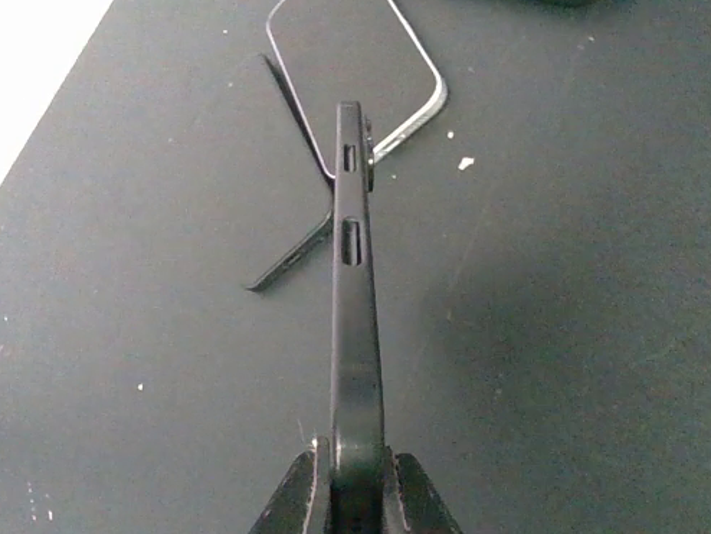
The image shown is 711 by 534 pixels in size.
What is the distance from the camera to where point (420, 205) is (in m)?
0.250

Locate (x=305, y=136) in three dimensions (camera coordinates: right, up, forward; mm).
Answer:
(-26, 69, 302)

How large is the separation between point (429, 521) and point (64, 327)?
16.06 inches

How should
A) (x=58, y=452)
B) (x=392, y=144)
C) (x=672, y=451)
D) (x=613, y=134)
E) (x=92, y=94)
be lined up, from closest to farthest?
1. (x=672, y=451)
2. (x=613, y=134)
3. (x=392, y=144)
4. (x=58, y=452)
5. (x=92, y=94)

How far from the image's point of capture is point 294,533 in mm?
68

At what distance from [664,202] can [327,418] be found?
0.155 meters

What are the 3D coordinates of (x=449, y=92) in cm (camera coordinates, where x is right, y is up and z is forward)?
(4.3, 7.9, 26.0)

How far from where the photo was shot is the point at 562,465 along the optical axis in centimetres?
18.1

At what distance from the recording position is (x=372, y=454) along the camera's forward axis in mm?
79

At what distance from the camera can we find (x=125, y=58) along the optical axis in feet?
1.610

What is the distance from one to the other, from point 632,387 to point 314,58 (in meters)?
0.233

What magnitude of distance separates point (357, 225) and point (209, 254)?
0.758 ft

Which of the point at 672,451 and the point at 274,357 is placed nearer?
the point at 672,451

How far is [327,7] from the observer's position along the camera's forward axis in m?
0.321

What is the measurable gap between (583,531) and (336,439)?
130 mm

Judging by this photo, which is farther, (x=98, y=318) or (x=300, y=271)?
(x=98, y=318)

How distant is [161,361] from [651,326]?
0.845ft

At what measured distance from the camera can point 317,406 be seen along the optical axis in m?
0.249

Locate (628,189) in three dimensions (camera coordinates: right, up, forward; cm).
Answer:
(9.5, 2.7, 19.7)

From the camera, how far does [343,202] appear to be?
122mm

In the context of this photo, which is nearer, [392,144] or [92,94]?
[392,144]

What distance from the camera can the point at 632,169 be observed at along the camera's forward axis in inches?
7.83

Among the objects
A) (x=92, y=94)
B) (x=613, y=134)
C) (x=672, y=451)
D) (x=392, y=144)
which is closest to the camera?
(x=672, y=451)
